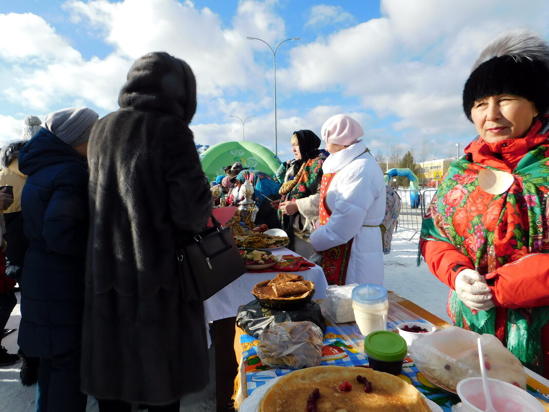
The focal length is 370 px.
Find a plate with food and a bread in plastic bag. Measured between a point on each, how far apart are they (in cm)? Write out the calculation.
Plate with food: pixel (261, 242), depth: about 243.3 cm
Bread in plastic bag: pixel (463, 358), depth: about 90.0 cm
Gap in the image plane: about 56.5 cm
Depth gap = 243.3 - 90.0 = 153.3 cm
Total distance = sqrt(gap in the image plane^2 + depth gap^2) = sqrt(56.5^2 + 153.3^2) = 163.4 cm
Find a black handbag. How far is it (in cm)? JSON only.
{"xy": [208, 263], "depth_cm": 137.8}
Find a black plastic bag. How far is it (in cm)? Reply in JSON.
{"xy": [273, 317], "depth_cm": 125.4}
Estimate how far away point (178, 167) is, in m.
1.350
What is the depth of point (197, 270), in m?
1.358
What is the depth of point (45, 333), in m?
1.510
